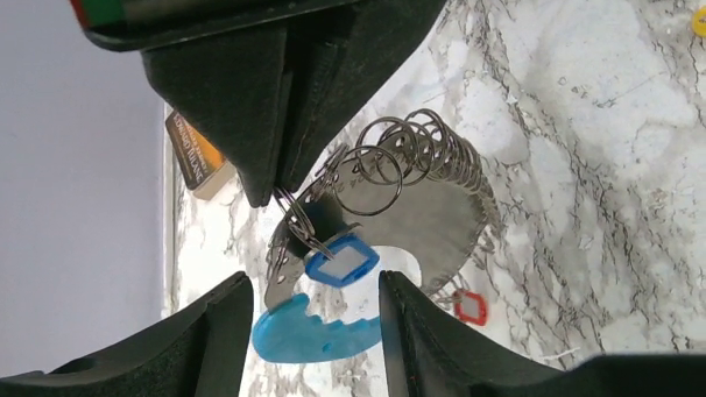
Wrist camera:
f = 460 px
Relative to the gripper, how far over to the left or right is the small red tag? Right by 11.1 cm
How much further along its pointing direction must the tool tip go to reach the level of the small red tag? Around 9.2 cm
